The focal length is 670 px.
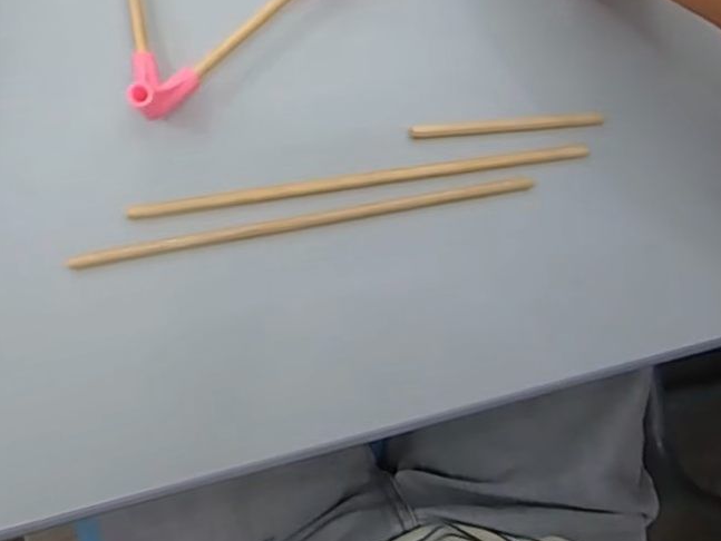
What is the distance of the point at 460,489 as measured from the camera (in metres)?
0.47

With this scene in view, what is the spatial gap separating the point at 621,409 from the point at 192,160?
1.089 feet

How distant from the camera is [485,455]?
1.579 ft

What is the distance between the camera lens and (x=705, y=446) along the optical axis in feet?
3.59

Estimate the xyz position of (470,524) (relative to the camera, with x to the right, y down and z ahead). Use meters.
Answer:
(0.071, 0.163, 0.434)

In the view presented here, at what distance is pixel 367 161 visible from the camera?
0.28 metres

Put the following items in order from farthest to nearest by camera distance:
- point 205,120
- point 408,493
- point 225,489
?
point 408,493, point 225,489, point 205,120

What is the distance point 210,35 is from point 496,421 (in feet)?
1.07

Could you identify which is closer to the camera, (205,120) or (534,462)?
(205,120)

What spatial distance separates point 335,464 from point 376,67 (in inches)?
12.36

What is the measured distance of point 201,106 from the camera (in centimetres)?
26.3

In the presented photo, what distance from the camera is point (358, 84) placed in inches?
10.78

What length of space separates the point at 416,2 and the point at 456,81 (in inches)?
1.43

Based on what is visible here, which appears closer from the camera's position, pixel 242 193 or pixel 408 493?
pixel 242 193

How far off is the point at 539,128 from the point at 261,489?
0.29 m

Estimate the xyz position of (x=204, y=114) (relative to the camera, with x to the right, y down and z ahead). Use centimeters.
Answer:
(-6.2, -6.2, 26.4)

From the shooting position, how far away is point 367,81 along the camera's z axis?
274mm

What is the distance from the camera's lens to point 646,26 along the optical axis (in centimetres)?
29.6

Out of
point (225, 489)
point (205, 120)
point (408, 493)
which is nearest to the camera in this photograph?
point (205, 120)

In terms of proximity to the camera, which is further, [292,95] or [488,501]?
[488,501]

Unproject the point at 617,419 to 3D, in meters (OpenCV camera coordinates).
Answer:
(0.172, 0.099, 0.452)

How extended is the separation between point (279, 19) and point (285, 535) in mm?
335

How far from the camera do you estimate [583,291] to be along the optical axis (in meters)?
0.34
